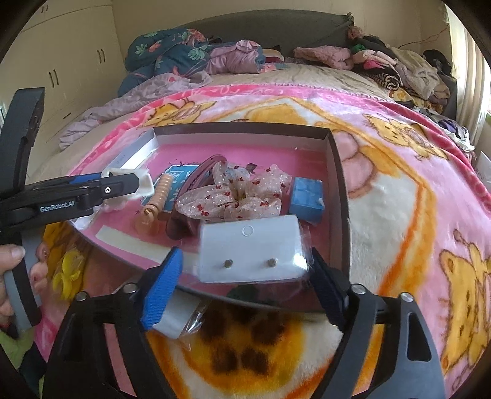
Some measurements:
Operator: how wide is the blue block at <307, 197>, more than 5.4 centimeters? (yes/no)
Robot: no
